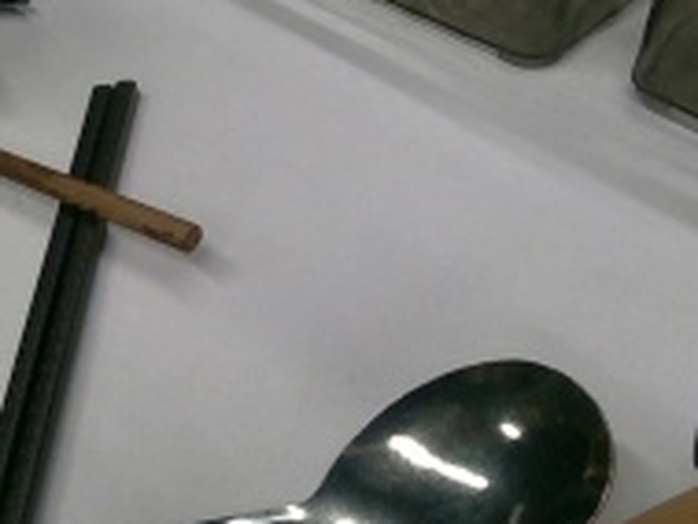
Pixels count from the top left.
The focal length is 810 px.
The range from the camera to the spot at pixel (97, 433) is 158 mm.
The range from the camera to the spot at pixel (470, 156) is 211 mm.
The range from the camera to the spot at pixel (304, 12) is 260 mm.
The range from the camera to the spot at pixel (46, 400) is 159 mm.
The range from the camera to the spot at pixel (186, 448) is 156 mm.
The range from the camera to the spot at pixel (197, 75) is 240 mm.
